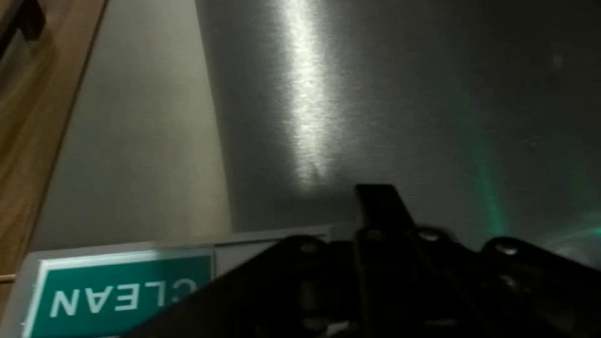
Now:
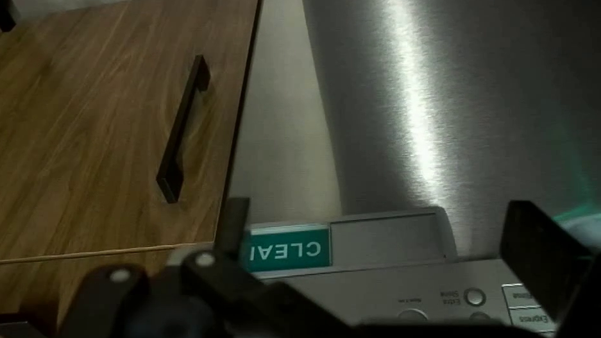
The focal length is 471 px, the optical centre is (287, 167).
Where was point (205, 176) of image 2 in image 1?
[17, 164]
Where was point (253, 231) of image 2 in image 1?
[79, 260]
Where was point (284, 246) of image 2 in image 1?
[133, 288]
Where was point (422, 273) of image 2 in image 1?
hidden
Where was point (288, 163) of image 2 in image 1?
[151, 148]
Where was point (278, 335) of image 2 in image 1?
on the gripper
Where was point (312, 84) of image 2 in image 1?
[192, 40]
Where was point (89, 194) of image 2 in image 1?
out of view
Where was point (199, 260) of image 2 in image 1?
on the gripper
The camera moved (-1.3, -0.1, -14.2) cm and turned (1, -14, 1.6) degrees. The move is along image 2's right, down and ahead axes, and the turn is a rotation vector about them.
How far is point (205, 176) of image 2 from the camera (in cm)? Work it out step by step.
Same point in image 1: (17, 164)
Lens distortion: small
Without the rotation = (17, 164) rotated by (-1, 14, -1.6) degrees = (154, 177)
Disparity in x = 154 - 205 = -51 px
Pixels from centre = 154 - 287 = -133 px
Depth = (focal length × move right - pixels from centre × move ahead) / disparity = (471 × (-1.3) - (-133) × (-14.2)) / (-51) = (-612.3 - 1888.6) / (-51) = -2500.9 / (-51) = 49.0 cm
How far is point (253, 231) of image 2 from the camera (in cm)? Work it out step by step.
Same point in image 1: (79, 260)
Lens distortion: small
Without the rotation = (79, 260) rotated by (-1, 14, -1.6) degrees = (207, 266)
Disparity in x = 207 - 253 = -46 px
Pixels from centre = 207 - 287 = -80 px
Depth = (focal length × move right - pixels from centre × move ahead) / disparity = (471 × (-1.3) - (-80) × (-14.2)) / (-46) = (-612.3 - 1136) / (-46) = -1748.3 / (-46) = 38.0 cm
